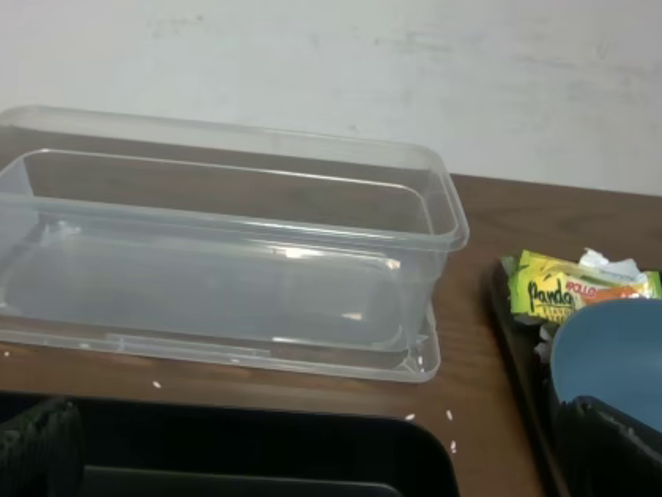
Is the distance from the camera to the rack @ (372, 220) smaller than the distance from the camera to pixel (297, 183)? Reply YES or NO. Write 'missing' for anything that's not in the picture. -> missing
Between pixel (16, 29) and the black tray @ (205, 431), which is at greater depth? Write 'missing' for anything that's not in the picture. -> pixel (16, 29)
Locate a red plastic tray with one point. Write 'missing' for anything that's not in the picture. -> missing
